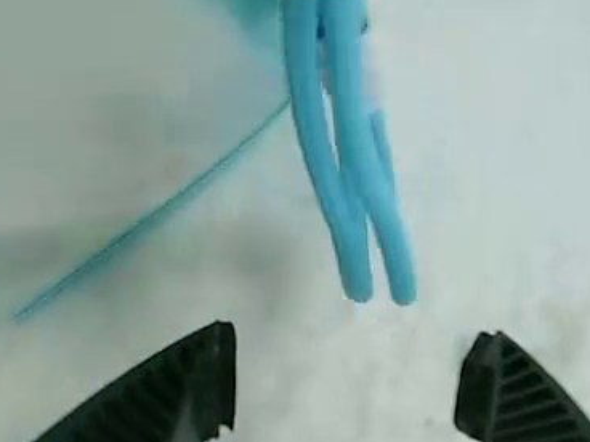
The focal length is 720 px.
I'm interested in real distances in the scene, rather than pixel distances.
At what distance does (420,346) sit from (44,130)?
0.145m

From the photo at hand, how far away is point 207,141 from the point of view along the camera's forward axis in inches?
9.39

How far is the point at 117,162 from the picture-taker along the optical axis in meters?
0.241

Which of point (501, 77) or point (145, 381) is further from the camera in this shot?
point (501, 77)

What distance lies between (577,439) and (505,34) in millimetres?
168

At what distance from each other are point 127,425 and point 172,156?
14.6cm

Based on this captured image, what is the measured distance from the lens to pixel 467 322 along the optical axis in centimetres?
21.0

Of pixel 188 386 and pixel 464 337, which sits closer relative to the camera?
pixel 188 386

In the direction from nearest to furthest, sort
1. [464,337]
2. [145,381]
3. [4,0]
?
[145,381]
[464,337]
[4,0]

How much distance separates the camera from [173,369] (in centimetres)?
11.9

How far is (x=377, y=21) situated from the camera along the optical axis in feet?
0.806

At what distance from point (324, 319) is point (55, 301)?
8.8 cm

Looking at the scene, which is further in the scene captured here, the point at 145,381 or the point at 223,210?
the point at 223,210

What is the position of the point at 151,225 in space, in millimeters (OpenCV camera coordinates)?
(-47, 1, 235)

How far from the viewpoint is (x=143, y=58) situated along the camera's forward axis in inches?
9.93

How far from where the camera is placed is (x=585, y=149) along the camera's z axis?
0.222m

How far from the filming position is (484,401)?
0.119 metres

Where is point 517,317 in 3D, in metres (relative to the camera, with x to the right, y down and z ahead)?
(0.064, 0.028, 0.208)

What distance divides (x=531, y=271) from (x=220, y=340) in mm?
116

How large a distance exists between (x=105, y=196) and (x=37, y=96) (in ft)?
0.152

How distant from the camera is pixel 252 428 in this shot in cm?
21.0

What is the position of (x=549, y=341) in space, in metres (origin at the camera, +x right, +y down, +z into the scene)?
(0.072, 0.034, 0.205)

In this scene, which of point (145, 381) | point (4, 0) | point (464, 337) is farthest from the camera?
point (4, 0)
